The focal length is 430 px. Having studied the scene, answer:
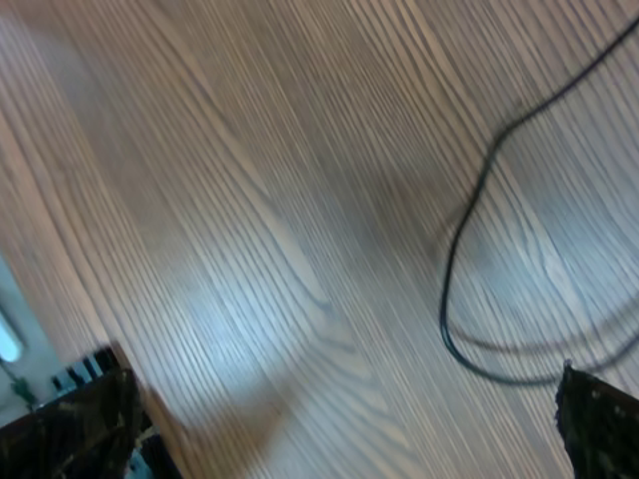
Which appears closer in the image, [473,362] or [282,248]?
[473,362]

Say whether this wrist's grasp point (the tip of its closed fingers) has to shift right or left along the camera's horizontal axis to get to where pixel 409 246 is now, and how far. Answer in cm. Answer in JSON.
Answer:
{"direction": "right", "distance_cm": 6.0}

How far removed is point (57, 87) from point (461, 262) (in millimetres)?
371

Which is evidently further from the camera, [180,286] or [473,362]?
[180,286]

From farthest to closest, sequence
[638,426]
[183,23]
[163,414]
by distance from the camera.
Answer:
[163,414]
[183,23]
[638,426]

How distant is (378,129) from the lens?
312 mm

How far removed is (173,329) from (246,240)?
0.106 metres

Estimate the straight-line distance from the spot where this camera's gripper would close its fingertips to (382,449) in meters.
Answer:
0.277

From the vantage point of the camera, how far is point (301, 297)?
13.51 inches

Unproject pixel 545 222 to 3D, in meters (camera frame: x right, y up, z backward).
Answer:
(0.154, 0.011, -0.284)

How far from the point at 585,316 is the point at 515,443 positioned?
10.7 centimetres

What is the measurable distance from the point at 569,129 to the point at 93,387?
0.300 m

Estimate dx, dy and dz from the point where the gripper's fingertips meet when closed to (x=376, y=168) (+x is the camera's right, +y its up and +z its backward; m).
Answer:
(0.035, 0.086, -0.221)

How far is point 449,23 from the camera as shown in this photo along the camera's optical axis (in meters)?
0.290

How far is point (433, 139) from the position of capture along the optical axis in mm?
301

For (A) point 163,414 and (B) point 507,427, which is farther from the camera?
(A) point 163,414

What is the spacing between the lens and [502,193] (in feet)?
0.954

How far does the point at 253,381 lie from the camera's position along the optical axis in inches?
14.32

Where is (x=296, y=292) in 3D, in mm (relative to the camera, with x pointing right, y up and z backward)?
(-18, -41, -344)

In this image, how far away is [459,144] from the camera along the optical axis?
29.6cm

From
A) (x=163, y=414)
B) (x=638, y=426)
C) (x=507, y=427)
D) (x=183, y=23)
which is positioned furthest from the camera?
(x=163, y=414)

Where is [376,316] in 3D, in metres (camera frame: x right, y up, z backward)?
(0.043, -0.058, -0.327)

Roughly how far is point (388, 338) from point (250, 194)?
0.506ft

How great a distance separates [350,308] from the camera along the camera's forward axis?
33.2 cm

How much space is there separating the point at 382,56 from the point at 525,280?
188 millimetres

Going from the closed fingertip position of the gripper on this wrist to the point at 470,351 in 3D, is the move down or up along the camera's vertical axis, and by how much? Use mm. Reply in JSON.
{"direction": "down", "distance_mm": 48}

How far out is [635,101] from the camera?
261 mm
